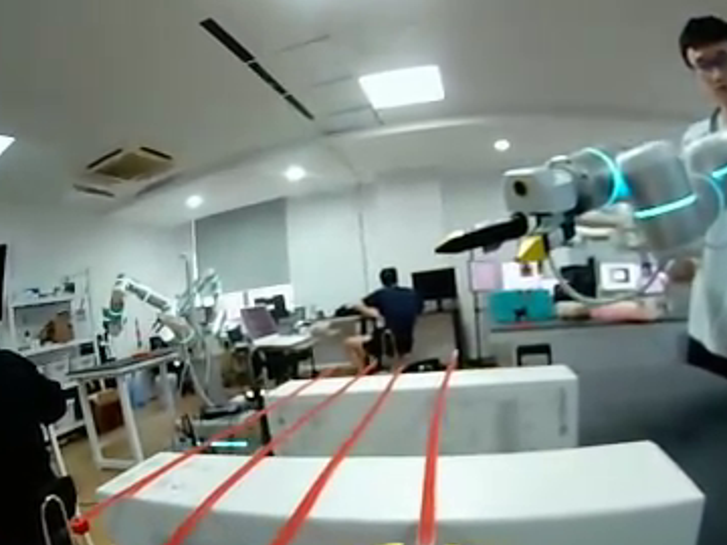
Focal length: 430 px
(1) Checking: how far is the spot at (402,39) from my camera right now?
Solution: ~8.4 feet.
(2) Checking: how far is the spot at (572,434) from my camera right now?
Solution: ~1.0 feet.
(3) Checking: how far is the spot at (340,95) from my camera right now?
Solution: ~11.0 feet.
